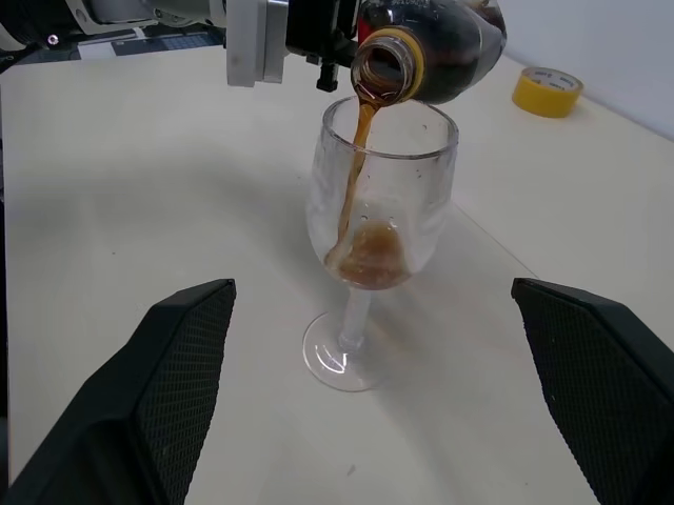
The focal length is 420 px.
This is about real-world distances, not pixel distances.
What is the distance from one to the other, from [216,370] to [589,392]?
0.235ft

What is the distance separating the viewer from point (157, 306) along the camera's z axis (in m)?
0.077

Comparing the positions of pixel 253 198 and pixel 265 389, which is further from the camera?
pixel 253 198

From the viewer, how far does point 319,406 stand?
0.862ft

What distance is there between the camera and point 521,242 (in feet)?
1.277

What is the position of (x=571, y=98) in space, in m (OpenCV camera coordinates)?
(0.329, -0.213, 0.565)

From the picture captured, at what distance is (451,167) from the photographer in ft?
0.623

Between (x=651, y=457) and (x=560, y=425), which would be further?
(x=560, y=425)

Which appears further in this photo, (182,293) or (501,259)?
(501,259)

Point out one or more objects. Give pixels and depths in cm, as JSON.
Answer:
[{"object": "drink", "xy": [364, 253], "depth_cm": 20.1}]

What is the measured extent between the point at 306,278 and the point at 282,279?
0.064 feet

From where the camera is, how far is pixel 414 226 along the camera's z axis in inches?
7.66

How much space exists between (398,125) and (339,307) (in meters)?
0.161

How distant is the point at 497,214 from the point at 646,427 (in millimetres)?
381

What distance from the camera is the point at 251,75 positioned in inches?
8.90

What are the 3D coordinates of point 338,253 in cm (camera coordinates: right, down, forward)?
(0.3, 0.0, 20.5)

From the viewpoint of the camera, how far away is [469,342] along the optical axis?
306mm

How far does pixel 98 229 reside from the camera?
0.359 m
